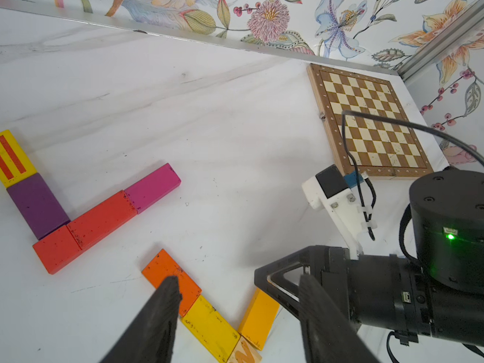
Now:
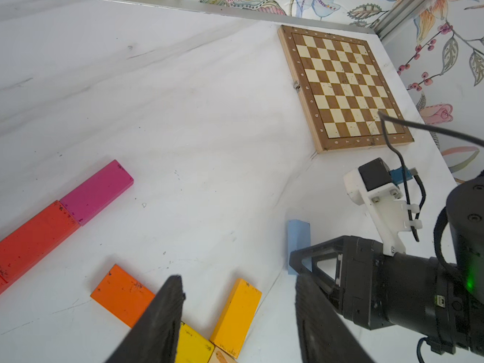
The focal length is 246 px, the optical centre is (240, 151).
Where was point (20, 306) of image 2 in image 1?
[87, 272]
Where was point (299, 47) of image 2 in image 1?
[326, 83]
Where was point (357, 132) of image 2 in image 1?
[379, 162]
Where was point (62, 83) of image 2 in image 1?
[131, 99]
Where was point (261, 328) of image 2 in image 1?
[282, 330]
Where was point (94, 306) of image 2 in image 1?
[143, 281]
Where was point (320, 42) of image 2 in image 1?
[345, 80]
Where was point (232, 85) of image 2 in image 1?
[265, 111]
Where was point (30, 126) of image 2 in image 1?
[105, 130]
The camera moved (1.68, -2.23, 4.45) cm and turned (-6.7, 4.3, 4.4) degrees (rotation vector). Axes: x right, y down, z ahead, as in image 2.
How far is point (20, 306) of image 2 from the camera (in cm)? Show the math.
In image 1: (87, 272)
Lens distortion: small, but non-square pixels can throw off triangulation
Depth by eye ≈ 20.0 cm
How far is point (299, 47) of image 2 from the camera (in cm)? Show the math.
In image 1: (326, 83)
Lens distortion: small, but non-square pixels can throw off triangulation
Depth by eye ≈ 45.6 cm
